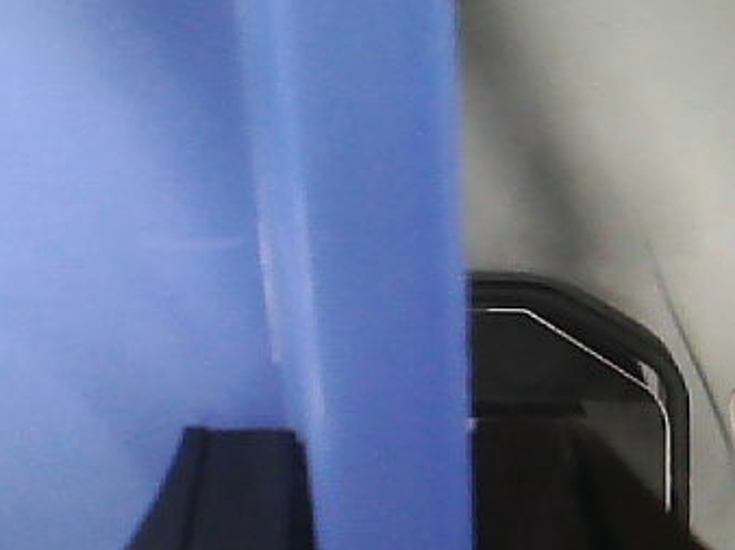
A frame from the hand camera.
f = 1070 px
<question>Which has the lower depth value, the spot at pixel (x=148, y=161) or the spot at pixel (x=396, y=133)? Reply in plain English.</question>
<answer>It's the spot at pixel (x=396, y=133).</answer>
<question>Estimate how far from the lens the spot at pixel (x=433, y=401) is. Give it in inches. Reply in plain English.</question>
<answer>3.3 inches or so.</answer>
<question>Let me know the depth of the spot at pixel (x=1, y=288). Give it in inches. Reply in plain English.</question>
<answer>It's 7.2 inches away.</answer>
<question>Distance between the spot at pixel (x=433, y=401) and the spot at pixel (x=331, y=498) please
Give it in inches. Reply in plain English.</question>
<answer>The distance is about 0.5 inches.</answer>
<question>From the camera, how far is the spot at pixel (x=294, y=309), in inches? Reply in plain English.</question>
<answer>Somewhere near 3.5 inches.</answer>
